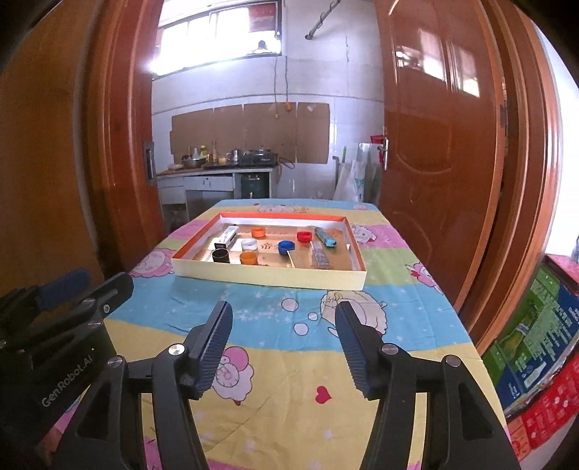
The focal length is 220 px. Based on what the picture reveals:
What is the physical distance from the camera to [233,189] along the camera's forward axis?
189.2 centimetres

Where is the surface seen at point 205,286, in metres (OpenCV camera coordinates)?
(-0.119, 0.058, 0.313)

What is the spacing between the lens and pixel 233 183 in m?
1.862

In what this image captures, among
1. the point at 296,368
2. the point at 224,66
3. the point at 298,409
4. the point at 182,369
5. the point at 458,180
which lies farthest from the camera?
the point at 224,66

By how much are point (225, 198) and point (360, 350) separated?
2110 millimetres

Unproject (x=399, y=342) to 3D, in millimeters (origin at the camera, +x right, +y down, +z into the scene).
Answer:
(131, 109, 217)

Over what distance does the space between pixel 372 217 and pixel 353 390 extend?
52.2cm

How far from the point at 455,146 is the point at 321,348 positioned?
68.8 cm

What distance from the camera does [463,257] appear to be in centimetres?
49.8

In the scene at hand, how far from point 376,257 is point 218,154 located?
2.309 m

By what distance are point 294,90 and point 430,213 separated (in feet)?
6.431

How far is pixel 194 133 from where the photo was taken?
2.138 m

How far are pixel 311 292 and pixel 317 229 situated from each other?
0.635 feet

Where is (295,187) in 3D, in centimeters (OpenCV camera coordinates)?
(10.9, -63.3, 227.4)

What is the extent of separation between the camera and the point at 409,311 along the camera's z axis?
261 mm

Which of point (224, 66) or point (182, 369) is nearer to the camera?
point (182, 369)

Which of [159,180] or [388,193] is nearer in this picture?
[388,193]

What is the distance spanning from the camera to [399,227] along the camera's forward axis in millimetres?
964

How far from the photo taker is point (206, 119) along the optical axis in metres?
2.065

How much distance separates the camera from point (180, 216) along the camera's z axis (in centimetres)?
211.0

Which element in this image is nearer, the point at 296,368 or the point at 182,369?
the point at 182,369

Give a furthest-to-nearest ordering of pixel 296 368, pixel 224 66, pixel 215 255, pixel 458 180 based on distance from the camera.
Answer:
1. pixel 224 66
2. pixel 458 180
3. pixel 215 255
4. pixel 296 368

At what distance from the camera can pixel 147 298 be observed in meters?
0.278
